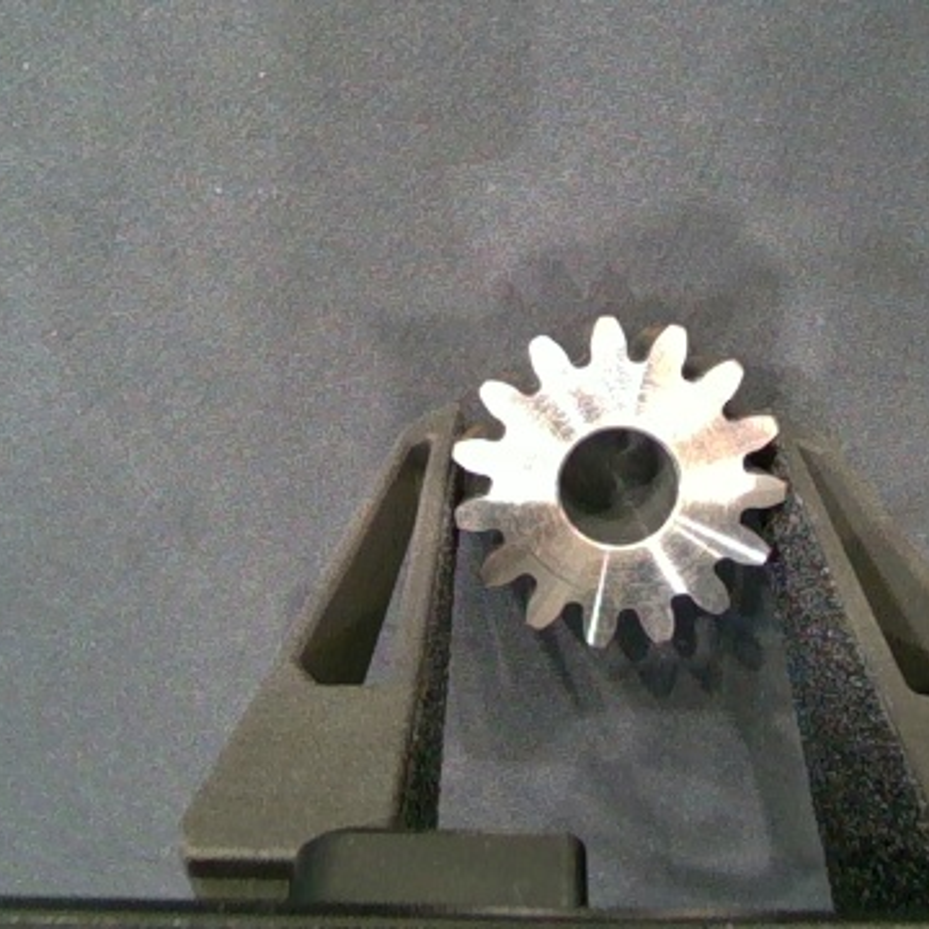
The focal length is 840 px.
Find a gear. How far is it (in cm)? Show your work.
Position in the image: (625, 489)
Edges: (605, 318), (629, 611)
Span in the image = √((629 − 605)² + (611 − 318)²) = 294 px
True span ≈ 3.9 cm
Distance from the camera = focal length × true span ÷ span in the image = 840 × 3.9 ÷ 294 = 11.1 cm
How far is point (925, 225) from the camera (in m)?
0.128
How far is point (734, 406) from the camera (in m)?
0.131
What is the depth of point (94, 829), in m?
0.142
